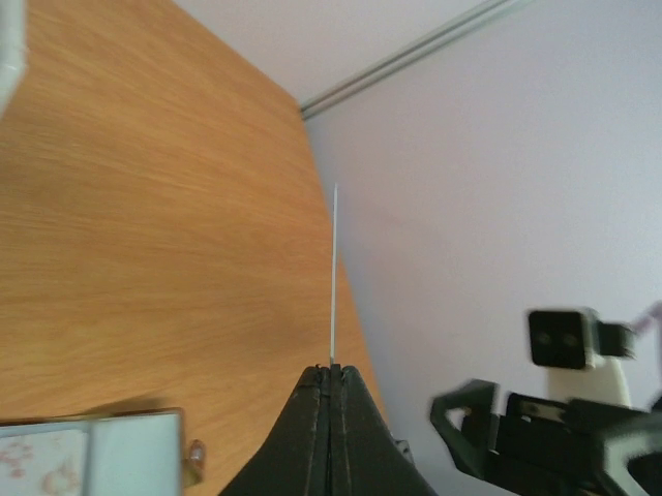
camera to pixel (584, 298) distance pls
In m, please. Depth: 0.657 m.
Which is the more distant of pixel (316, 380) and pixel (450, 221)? It's pixel (450, 221).
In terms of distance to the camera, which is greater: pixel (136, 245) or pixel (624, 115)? Pixel (624, 115).
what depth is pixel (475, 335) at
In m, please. It's 0.724 m away.
